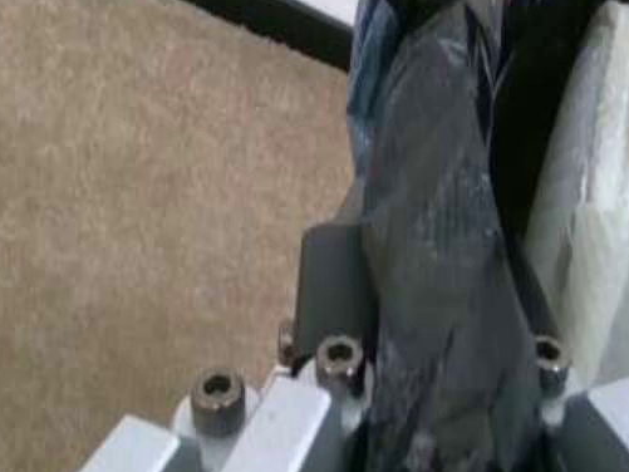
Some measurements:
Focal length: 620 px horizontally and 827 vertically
The surface at x=334, y=58 vs the surface at x=148, y=386: is the first one nearer the camera? Yes or no?
No.
is the surface at x=246, y=104 nearer to camera compared to the surface at x=53, y=106
Yes or no?
No.
Length of the straight line joining the surface at x=148, y=386 and the surface at x=118, y=73?
~25.3 cm.
Is the distance from the camera to the surface at x=332, y=101 greater than the distance to the surface at x=6, y=375? Yes or no?
Yes.
What distance separates the surface at x=118, y=73 from the camera?
~63.2 cm.
Estimate, in the real 3D scene, the distance from the surface at x=334, y=58 to the surface at x=53, y=106.
~32.7 cm.
